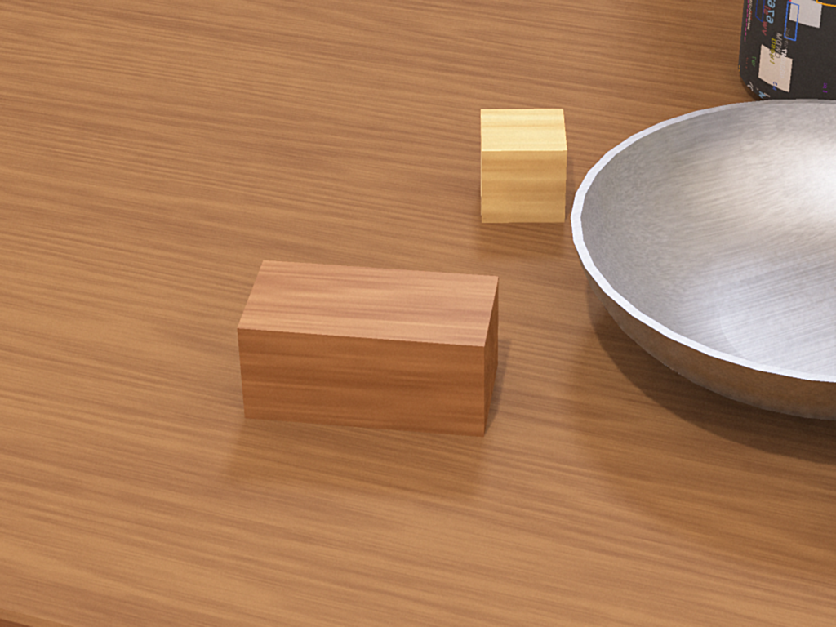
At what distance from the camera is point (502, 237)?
2.321ft

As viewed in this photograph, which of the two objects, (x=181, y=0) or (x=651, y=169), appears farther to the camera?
(x=181, y=0)

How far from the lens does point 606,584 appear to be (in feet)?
1.83

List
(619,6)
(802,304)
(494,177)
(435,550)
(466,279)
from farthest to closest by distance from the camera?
(619,6) > (494,177) > (802,304) > (466,279) > (435,550)

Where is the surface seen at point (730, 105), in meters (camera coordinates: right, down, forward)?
(0.112, -0.074, 0.698)

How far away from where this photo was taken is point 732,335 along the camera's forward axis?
2.129 feet

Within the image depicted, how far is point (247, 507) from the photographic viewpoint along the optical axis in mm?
587

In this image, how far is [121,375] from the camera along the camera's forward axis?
2.109 feet

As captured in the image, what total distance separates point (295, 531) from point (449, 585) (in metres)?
0.05

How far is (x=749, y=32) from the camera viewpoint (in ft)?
2.54

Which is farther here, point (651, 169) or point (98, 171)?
point (98, 171)

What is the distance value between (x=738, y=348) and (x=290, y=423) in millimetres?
150

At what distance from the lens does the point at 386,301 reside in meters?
0.61

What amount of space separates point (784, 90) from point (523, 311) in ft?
0.56

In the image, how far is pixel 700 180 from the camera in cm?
69.5

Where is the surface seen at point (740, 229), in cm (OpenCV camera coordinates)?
(11.5, -3.0, 69.3)

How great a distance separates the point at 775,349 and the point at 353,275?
14.2 cm
